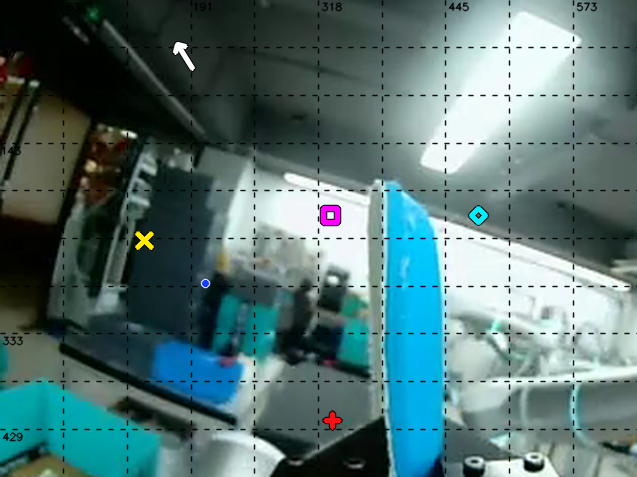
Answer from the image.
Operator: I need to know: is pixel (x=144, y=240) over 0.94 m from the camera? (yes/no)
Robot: yes
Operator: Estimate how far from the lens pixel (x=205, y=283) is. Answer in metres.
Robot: around 1.92 m
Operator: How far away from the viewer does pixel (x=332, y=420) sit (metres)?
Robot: around 1.56 m
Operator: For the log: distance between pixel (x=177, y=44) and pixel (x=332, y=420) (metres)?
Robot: around 3.24 m
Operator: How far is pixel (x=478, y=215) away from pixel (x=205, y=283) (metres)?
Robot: around 3.51 m
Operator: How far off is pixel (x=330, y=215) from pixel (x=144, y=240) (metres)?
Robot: around 3.22 m
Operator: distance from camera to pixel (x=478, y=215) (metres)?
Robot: around 4.56 m
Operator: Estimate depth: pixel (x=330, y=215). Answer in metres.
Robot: around 4.97 m
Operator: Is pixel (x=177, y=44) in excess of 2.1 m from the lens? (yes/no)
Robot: yes
